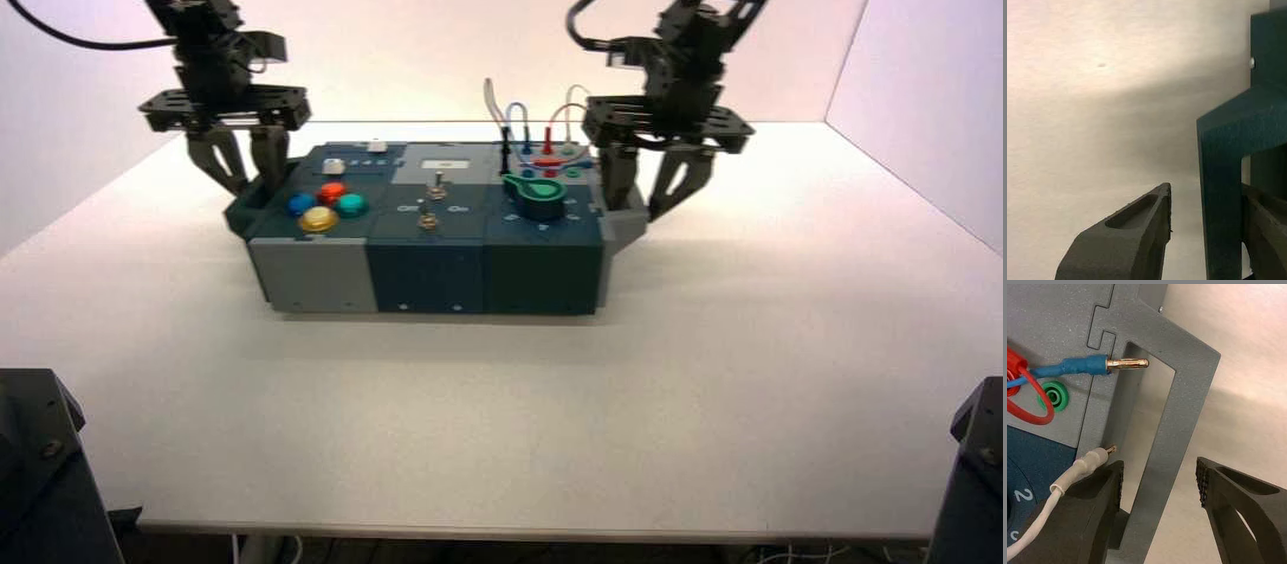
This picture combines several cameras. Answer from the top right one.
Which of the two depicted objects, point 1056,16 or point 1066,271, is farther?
point 1056,16

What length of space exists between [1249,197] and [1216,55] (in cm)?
10.3

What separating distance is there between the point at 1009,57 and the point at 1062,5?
46 mm

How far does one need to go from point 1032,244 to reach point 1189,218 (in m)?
0.124

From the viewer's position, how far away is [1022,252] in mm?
241

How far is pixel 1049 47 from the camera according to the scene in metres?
0.186

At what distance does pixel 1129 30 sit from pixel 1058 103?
0.066 metres

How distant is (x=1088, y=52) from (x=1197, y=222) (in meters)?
0.144

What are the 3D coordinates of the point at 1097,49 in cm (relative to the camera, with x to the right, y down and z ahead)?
(-3.0, -5.6, 18.4)

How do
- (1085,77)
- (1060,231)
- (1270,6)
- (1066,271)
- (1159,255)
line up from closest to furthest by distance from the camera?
(1066,271), (1159,255), (1270,6), (1085,77), (1060,231)

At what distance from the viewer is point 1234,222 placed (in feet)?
0.355

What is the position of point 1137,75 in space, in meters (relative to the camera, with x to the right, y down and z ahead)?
(-0.006, -0.041, 0.187)

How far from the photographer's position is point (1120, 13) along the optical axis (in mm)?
175

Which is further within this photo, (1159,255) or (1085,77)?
(1085,77)

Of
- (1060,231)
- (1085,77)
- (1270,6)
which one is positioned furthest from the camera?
(1060,231)

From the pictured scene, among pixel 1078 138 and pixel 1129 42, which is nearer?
pixel 1129 42

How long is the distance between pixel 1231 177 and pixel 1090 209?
14.5 centimetres

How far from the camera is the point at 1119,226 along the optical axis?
9.2cm

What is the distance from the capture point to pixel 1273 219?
0.088 metres

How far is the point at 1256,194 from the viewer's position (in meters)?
0.110

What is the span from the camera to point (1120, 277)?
0.231ft

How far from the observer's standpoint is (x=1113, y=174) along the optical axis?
0.696 feet

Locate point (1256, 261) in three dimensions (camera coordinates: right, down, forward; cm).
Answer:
(4.2, 4.7, 10.7)
